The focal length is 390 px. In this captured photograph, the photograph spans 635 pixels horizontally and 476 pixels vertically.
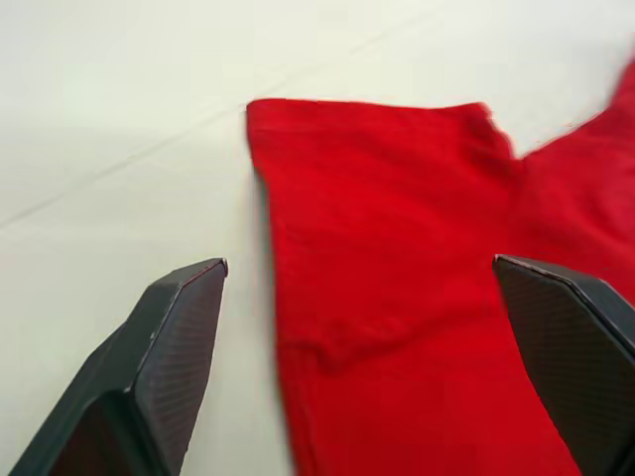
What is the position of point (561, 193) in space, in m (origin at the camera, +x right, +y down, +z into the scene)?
(0.119, -0.021, 0.190)

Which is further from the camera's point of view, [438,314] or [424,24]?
[424,24]

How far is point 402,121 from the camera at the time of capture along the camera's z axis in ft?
0.661

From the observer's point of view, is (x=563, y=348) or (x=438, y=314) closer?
(x=563, y=348)

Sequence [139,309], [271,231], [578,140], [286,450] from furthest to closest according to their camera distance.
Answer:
1. [578,140]
2. [271,231]
3. [286,450]
4. [139,309]

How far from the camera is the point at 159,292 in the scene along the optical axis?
0.072 m

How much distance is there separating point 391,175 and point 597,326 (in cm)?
12.8

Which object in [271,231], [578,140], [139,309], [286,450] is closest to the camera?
[139,309]

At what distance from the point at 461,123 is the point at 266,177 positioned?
112 millimetres

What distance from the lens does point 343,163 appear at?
0.597ft

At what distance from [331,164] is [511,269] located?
0.350ft

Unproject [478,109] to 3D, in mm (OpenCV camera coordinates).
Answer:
(89, -71, 216)

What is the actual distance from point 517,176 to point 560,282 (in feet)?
0.453

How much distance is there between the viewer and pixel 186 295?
0.241 feet

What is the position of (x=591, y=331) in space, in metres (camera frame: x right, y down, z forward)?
(0.045, 0.016, 0.063)

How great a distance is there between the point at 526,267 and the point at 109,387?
8.3 cm

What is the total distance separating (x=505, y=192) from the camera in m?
0.187

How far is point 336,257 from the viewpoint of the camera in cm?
15.0

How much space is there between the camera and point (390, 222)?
0.163 metres

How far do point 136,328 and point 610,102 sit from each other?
0.972 ft

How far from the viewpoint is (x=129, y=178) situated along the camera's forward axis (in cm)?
16.3

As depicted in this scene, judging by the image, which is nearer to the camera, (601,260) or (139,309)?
(139,309)

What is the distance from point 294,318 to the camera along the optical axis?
135mm
